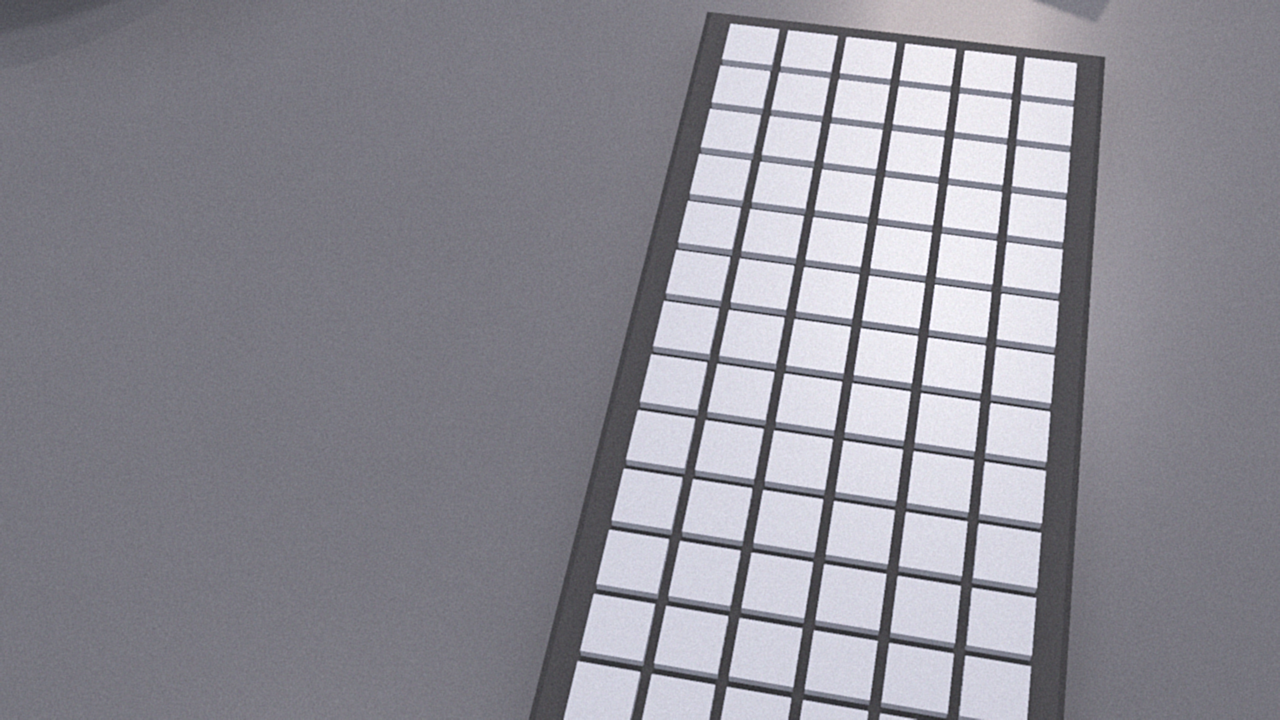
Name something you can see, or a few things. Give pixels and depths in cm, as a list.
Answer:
- keyboard [845, 392]: 46.2 cm

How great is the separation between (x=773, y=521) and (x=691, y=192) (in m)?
0.12

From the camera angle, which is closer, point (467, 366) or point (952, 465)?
point (952, 465)

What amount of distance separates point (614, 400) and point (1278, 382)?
0.625ft

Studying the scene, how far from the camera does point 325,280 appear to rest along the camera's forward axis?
1.672 feet

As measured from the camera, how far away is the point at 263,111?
55.1 cm

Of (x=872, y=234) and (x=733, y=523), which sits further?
(x=872, y=234)

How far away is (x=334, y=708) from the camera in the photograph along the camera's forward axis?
16.93 inches

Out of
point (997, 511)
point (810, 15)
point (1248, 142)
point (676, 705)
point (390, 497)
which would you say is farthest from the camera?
point (810, 15)

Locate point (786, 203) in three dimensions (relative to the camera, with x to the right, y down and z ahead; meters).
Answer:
(0.044, -0.047, 0.498)

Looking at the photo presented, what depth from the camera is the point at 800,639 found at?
417 millimetres

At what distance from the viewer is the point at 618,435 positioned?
457mm

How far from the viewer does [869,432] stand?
17.76 inches

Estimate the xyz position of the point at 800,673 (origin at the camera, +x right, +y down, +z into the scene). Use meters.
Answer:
(0.040, 0.079, 0.415)

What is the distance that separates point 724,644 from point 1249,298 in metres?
0.20

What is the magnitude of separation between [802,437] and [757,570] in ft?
0.14

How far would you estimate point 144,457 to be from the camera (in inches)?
18.73

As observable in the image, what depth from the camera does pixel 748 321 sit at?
1.554ft
